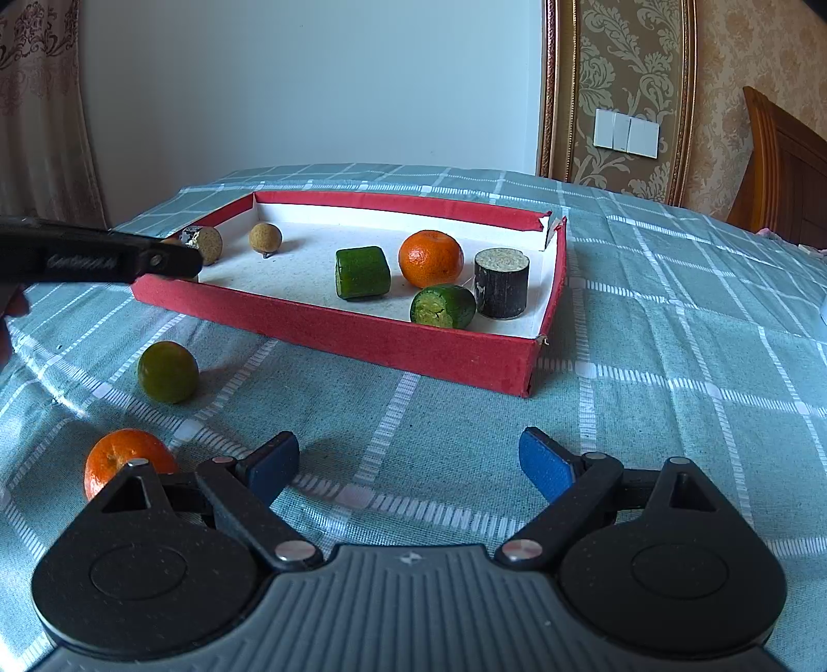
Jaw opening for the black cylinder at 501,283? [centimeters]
roughly 3.3 cm
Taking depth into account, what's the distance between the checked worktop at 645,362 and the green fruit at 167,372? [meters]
roughly 0.267 m
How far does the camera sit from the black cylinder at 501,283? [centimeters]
roughly 22.1 cm
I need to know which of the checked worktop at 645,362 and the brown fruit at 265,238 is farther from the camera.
the brown fruit
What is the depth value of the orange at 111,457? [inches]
roughly 4.4 in
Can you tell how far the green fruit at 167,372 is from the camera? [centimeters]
roughly 16.6 cm
